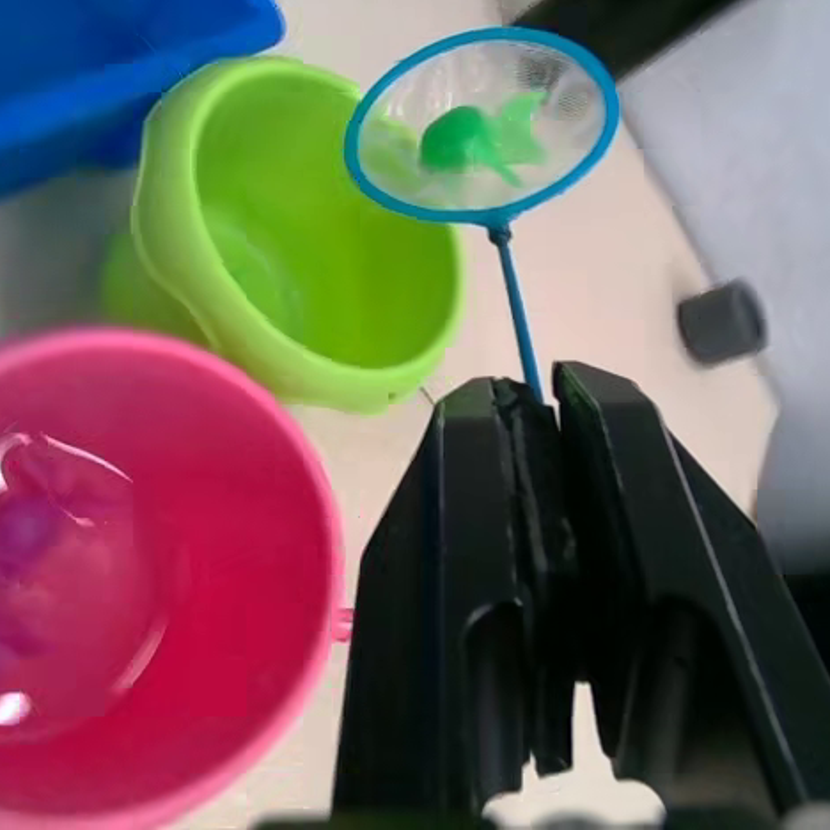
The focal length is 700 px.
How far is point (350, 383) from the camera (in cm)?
20.9
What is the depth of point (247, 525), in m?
0.204
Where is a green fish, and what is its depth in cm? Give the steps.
Position in the image: (463, 139)
Opposite edges: (421, 139), (534, 139)
Size in pixels = 534 - 421 = 113 px
Physical size ≈ 3.1 cm
Distance from the camera = focal length · physical size / size in pixels = 700 · 3.1 / 113 = 19.2 cm
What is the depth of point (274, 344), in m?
0.191
